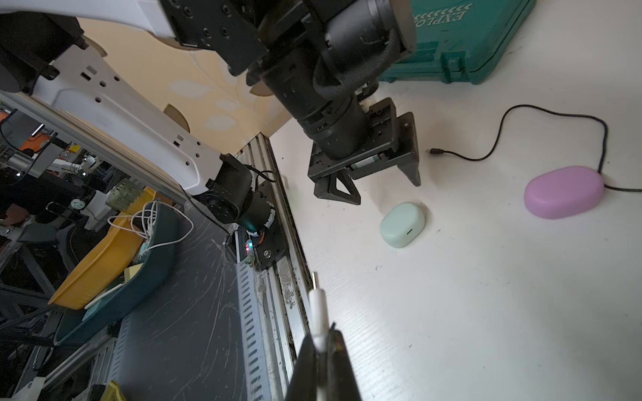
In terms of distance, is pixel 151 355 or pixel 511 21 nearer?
pixel 511 21

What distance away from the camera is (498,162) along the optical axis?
12.43 inches

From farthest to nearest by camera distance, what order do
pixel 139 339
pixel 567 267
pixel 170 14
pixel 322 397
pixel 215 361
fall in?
pixel 139 339, pixel 215 361, pixel 567 267, pixel 170 14, pixel 322 397

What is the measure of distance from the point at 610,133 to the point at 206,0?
39.5 centimetres

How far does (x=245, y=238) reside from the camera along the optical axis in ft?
1.575

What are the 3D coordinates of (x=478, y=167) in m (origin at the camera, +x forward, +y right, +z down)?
(0.326, 0.199, -0.039)

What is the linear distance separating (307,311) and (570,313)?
0.896 feet

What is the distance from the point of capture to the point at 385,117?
0.270 meters

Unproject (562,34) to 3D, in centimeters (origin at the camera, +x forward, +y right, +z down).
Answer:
(35.6, 33.4, -21.3)

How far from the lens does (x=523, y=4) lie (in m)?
0.388

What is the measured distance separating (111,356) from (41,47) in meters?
0.609

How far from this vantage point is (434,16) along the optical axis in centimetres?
45.1

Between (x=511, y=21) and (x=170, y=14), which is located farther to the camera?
(x=511, y=21)

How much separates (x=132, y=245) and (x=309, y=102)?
26.57 inches

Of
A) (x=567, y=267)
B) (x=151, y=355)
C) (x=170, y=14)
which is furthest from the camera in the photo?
(x=151, y=355)

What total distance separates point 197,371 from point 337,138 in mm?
415

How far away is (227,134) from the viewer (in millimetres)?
704

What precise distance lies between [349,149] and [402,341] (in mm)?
201

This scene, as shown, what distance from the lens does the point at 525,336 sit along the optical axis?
225 mm

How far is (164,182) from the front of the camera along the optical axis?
0.688 meters

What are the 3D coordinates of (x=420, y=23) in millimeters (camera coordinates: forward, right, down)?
(464, 179, -298)

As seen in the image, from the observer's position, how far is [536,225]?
26.3cm

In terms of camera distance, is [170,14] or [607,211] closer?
[170,14]
